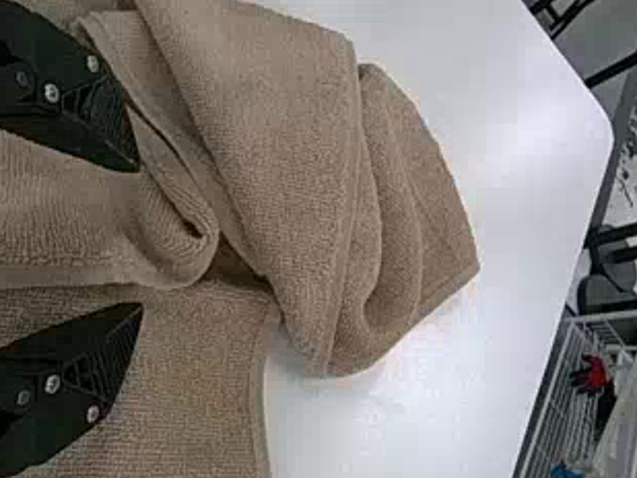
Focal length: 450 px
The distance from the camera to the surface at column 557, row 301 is 0.39 meters.
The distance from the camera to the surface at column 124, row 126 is 0.17 meters.
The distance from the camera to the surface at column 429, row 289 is 0.30 meters.
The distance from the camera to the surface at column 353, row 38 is 0.35 meters.
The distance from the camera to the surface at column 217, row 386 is 0.22 meters.
